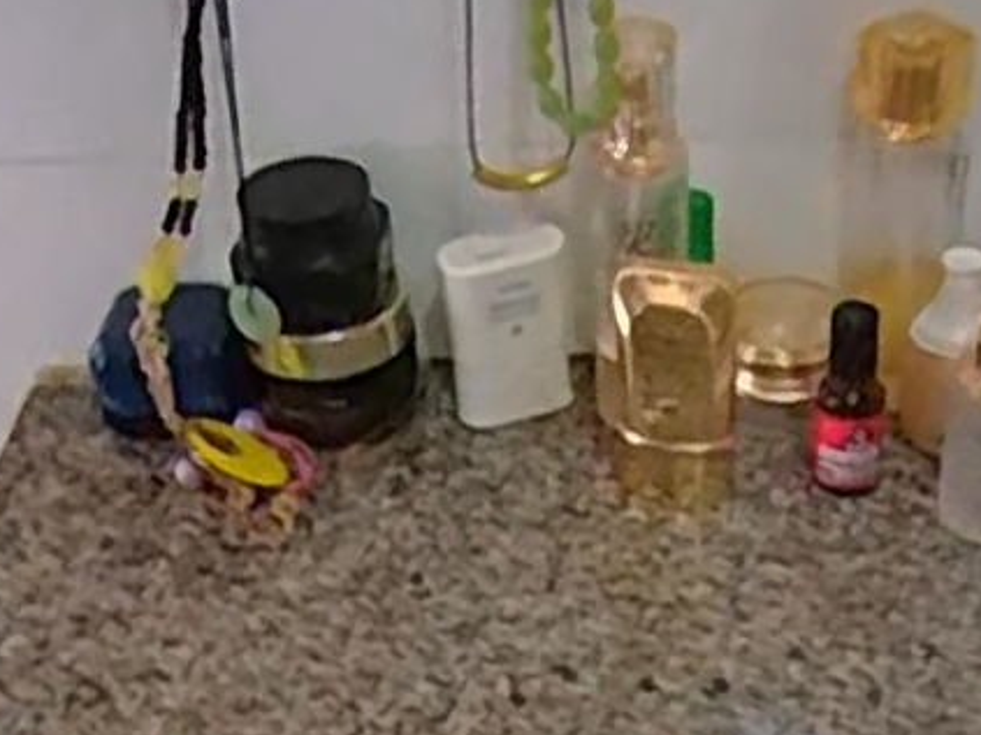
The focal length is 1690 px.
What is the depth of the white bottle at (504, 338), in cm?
77.0
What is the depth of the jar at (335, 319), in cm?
76.4
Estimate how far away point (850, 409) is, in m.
0.699
